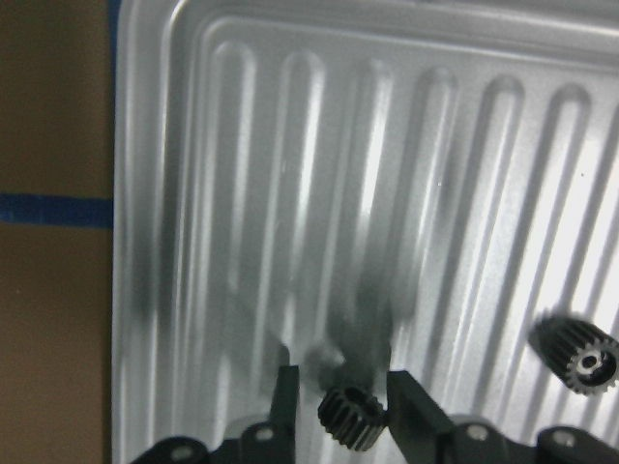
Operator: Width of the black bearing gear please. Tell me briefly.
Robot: About 2.1 centimetres across.
